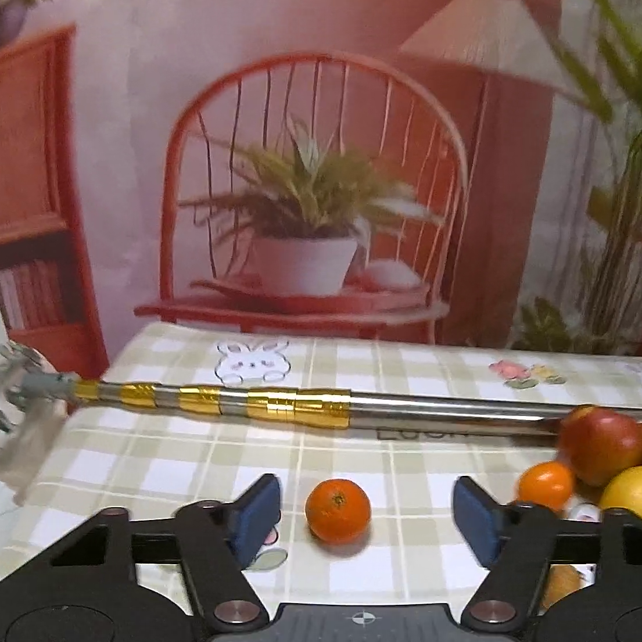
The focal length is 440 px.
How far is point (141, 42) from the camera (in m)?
0.366
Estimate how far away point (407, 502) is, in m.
0.278
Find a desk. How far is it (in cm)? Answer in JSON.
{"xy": [186, 454], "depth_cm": 29.5}
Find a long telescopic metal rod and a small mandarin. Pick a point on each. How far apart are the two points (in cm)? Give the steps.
Long telescopic metal rod: pixel (431, 411), depth ≈ 32.7 cm
Small mandarin: pixel (338, 510), depth ≈ 23.3 cm
Offset in the image plane ≈ 8.1 cm
Depth offset = 32.7 - 23.3 = 9.4 cm
Total distance = √(offset in the image plane² + depth offset²) = √(8.1² + 9.4²) = 12.4 cm
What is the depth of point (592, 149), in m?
0.518
